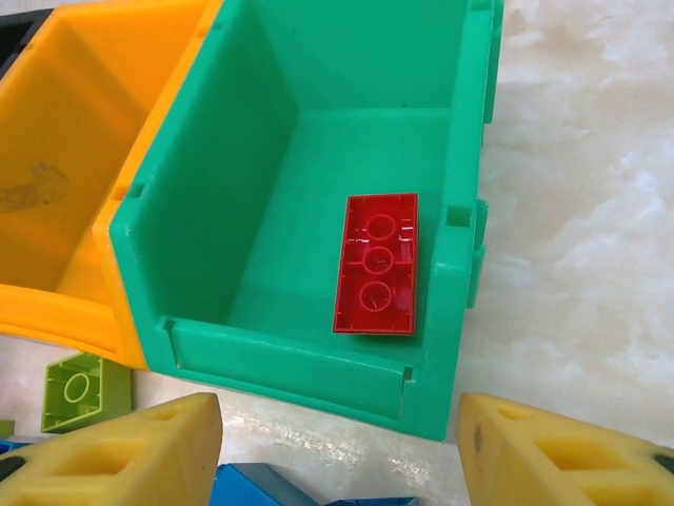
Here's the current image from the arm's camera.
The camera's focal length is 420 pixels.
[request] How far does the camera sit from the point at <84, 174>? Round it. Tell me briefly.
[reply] The distance from the camera to the point at <84, 174> is 26 centimeters.
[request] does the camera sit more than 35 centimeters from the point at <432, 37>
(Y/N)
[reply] N
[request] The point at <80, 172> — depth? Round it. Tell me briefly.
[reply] The estimated depth of the point at <80, 172> from the camera is 26 centimeters.
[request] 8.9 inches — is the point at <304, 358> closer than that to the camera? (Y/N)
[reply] Y
